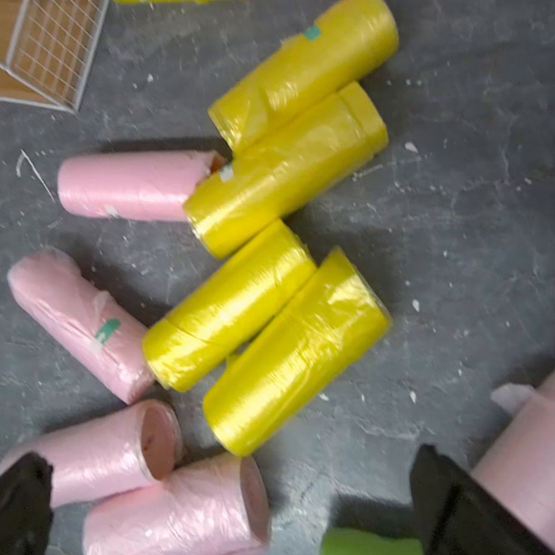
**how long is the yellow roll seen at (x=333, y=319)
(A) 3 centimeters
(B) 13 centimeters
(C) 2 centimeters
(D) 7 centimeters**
B

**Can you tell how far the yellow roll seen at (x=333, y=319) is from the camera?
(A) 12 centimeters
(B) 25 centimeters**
B

